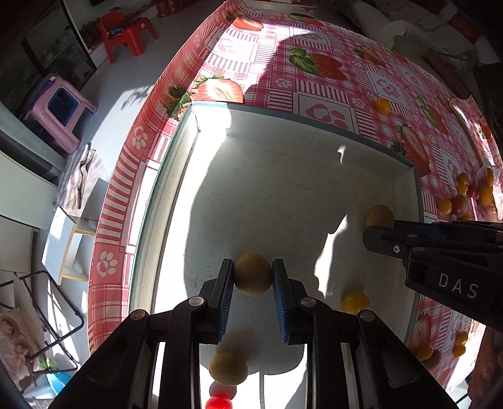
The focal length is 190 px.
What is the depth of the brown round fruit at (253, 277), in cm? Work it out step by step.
Physical size ≈ 2.7 cm
Opposite edges: (253, 252), (253, 296)
Size in pixels = 296 - 252 = 44 px
Depth = focal length × physical size / size in pixels = 190 × 2.7 / 44 = 11.7 cm
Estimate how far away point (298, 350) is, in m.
0.12
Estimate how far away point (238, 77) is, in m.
0.18
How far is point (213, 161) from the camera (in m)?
0.15
